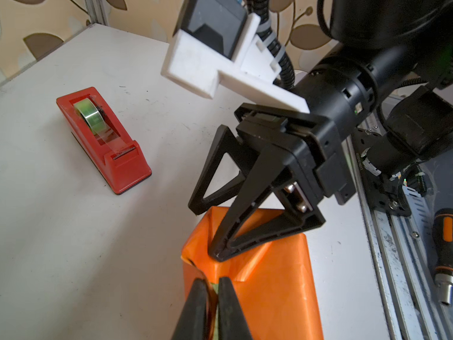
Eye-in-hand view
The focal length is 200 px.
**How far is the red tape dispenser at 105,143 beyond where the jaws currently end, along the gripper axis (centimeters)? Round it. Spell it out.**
twenty centimetres

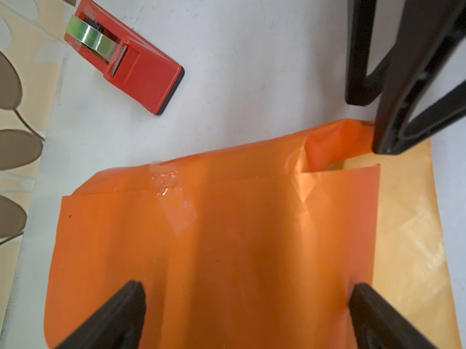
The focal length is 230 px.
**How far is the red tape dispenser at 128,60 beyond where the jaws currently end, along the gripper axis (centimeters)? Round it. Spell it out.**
nineteen centimetres

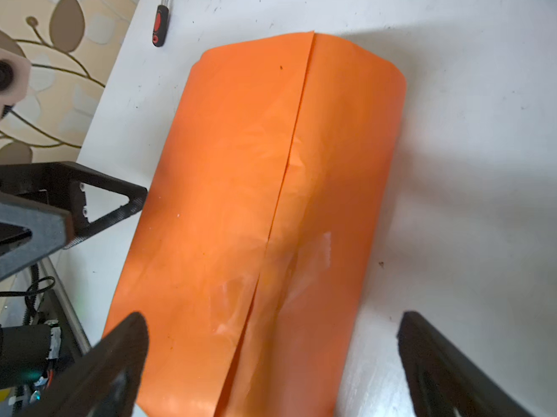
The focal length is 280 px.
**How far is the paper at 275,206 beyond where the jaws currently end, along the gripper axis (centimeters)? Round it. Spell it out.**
five centimetres

